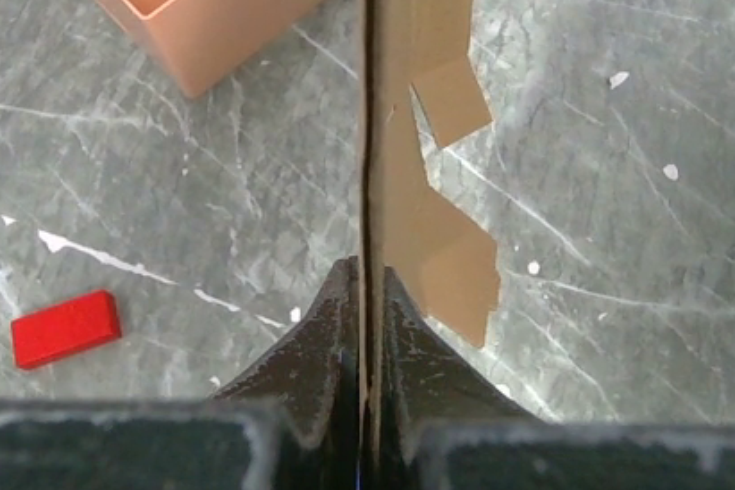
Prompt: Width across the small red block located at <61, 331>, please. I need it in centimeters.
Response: 2.9 centimeters, roughly.

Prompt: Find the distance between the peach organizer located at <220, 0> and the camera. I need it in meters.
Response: Approximately 0.424 meters.

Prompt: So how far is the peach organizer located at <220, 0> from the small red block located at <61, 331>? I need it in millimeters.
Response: Roughly 216 millimeters in a straight line.

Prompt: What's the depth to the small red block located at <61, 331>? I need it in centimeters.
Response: Looks like 40.1 centimeters.

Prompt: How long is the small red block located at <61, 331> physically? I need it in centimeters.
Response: My estimate is 6.1 centimeters.

